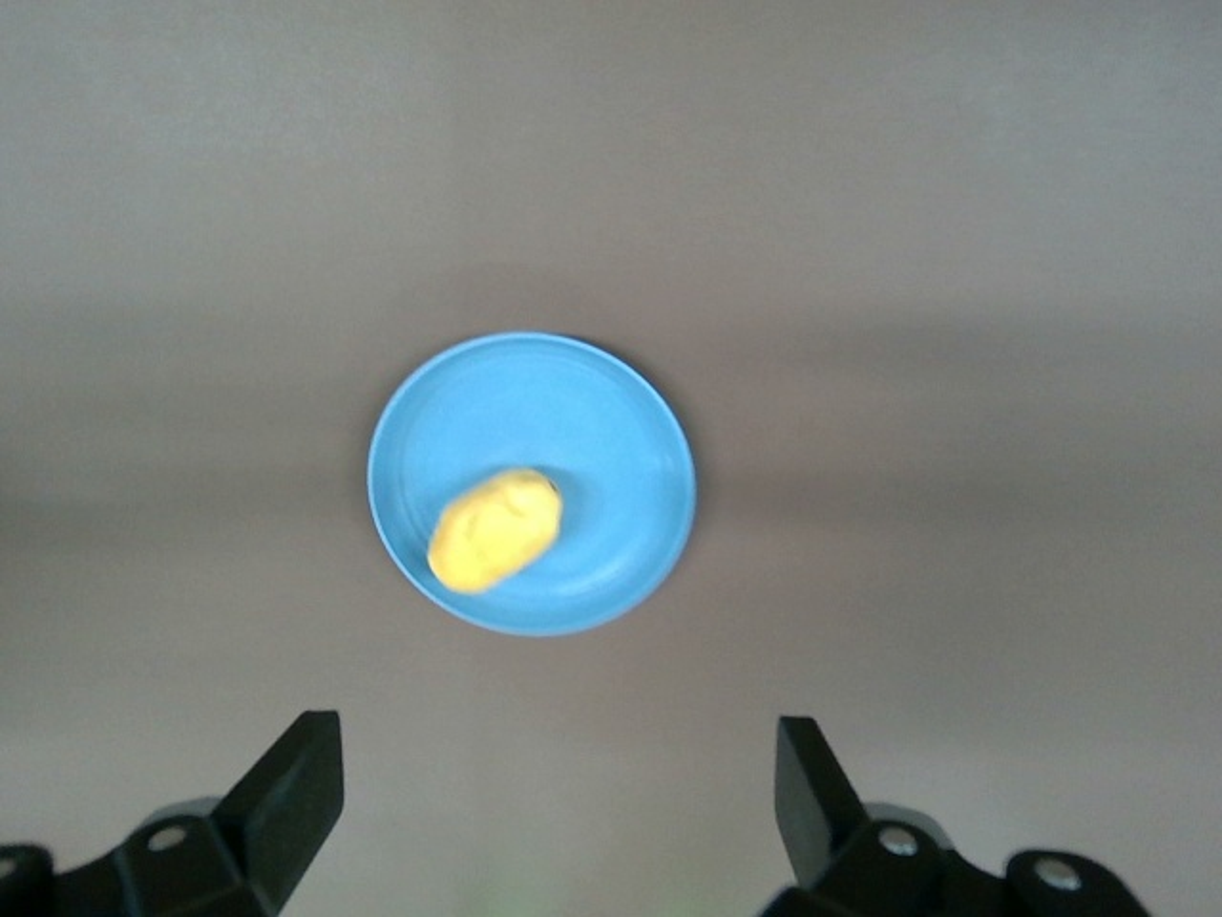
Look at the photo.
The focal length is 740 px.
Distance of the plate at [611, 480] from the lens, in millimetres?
469 mm.
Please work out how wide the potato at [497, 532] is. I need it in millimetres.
55 mm.
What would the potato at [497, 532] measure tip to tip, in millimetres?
89 mm.
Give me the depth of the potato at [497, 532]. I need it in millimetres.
426 mm.
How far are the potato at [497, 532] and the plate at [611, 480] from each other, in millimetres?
84 mm.
